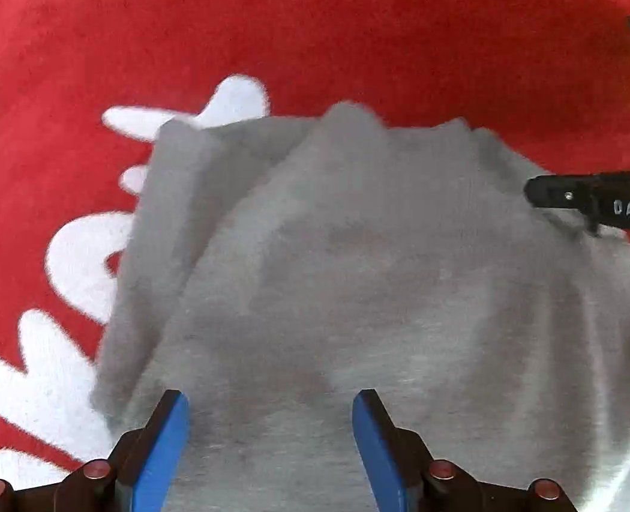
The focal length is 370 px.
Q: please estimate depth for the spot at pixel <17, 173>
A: Approximately 20.9cm.
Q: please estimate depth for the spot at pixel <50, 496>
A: Approximately 5.6cm.
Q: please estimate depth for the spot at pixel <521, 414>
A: Approximately 16.7cm.
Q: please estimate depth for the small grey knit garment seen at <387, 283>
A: Approximately 19.0cm.
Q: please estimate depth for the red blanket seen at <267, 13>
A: Approximately 19.9cm.
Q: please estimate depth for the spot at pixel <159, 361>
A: Approximately 14.8cm.
